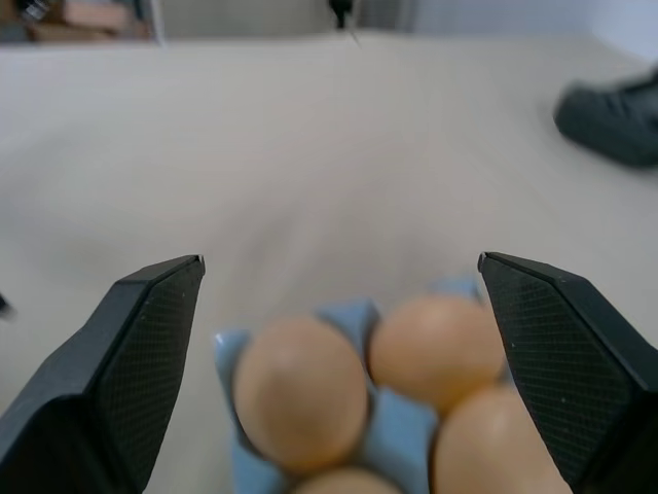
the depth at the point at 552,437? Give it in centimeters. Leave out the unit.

7.3

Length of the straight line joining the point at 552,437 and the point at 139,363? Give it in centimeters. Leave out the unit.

7.4

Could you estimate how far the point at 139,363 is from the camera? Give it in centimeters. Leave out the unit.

6.6

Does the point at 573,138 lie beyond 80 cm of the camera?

no

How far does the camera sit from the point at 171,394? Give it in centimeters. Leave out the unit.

7.9

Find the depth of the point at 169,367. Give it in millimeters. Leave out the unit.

78

